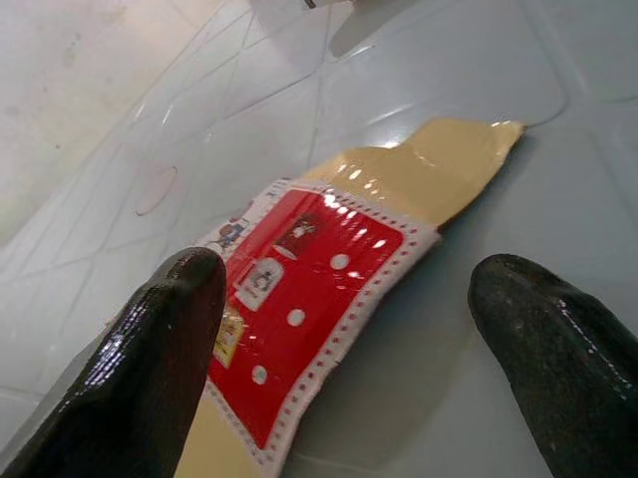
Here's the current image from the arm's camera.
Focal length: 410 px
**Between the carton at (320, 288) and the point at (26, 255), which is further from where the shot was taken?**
point at (26, 255)

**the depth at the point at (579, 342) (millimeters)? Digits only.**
66

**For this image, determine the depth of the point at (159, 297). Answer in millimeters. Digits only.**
72

